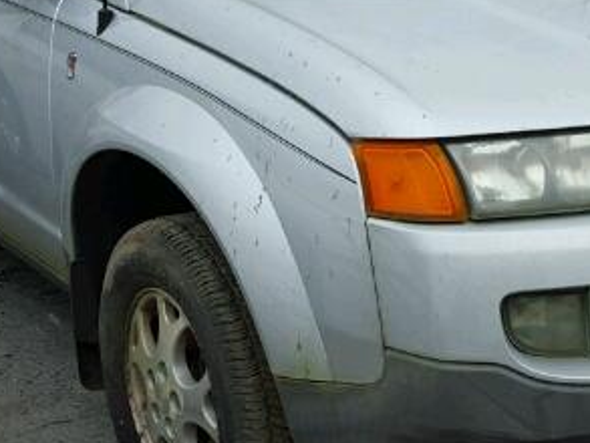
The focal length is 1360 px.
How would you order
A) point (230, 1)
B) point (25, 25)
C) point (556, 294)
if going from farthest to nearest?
1. point (25, 25)
2. point (230, 1)
3. point (556, 294)

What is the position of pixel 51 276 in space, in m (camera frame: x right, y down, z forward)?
(-0.64, 0.14, 3.64)

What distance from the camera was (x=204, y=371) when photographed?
2879mm

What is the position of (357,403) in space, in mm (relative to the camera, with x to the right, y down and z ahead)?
(111, 323, 2413)

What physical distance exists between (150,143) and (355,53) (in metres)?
0.52

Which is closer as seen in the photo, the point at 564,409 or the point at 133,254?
the point at 564,409

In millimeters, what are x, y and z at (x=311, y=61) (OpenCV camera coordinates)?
(30, -298, 2516)

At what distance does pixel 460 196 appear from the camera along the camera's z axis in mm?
2287

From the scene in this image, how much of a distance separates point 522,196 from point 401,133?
23 centimetres

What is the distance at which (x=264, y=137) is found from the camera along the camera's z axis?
8.29ft

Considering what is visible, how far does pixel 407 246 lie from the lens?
227 centimetres

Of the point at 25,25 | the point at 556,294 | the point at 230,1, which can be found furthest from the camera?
the point at 25,25

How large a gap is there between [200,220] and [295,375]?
48 centimetres

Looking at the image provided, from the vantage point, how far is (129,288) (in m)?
2.98

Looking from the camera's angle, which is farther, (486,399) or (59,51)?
(59,51)

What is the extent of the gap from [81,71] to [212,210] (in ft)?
2.34

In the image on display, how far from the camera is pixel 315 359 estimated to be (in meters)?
2.44

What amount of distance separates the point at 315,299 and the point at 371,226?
0.63ft

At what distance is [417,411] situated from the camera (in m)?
2.33

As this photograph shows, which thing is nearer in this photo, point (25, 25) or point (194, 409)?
point (194, 409)

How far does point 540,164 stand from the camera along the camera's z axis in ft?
7.57

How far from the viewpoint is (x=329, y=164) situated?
2380 mm

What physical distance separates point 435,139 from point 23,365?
2.21 meters
